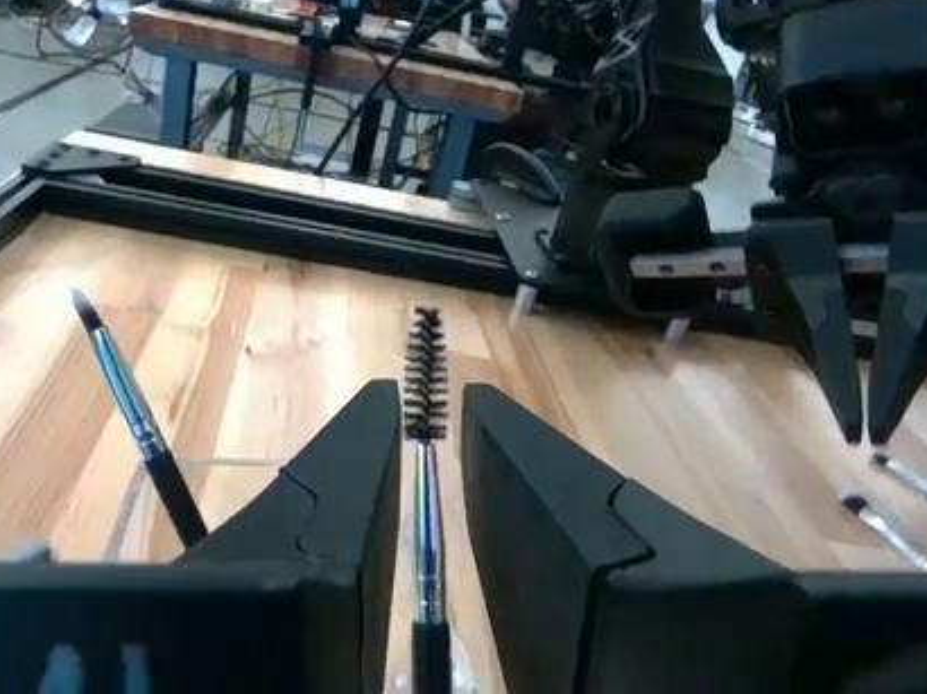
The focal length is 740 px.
1. How far in the gripper's pointing direction does the thin dark-handled makeup brush at 905,475 lie beyond the fingertips, in centimetres?
22.9 centimetres
2. The gripper needs to line up with the thin dark-handled makeup brush at 905,475; what side-to-side move does that take, in centimetres?
right 26.6 centimetres
3. On the wrist camera, does the arm need to shift up or down to be pointed dead at the thin dark-handled makeup brush at 905,475?
down
